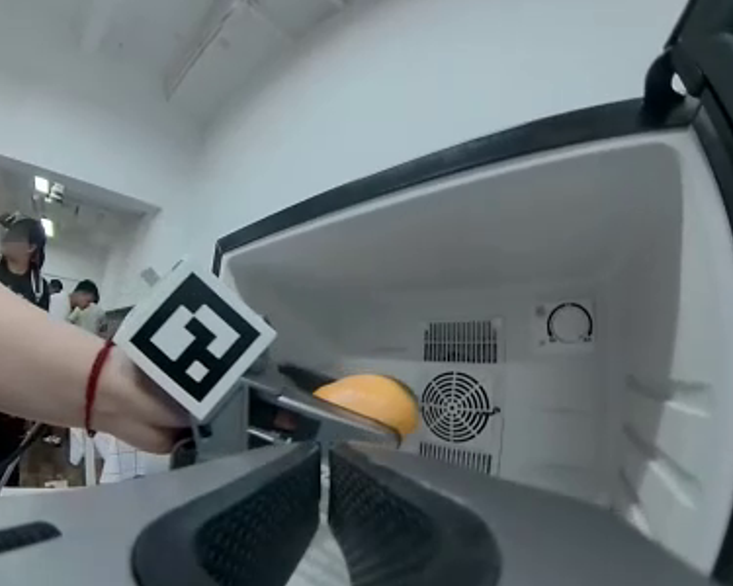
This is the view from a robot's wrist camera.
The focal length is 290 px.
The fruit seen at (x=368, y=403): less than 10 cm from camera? No
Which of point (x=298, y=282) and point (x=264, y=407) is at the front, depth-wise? Point (x=264, y=407)
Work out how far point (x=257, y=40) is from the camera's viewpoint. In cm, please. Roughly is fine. 156 cm
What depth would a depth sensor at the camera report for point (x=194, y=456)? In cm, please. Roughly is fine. 15 cm
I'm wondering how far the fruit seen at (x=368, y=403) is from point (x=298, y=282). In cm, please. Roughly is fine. 18 cm
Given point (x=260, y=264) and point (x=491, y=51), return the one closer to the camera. Point (x=260, y=264)
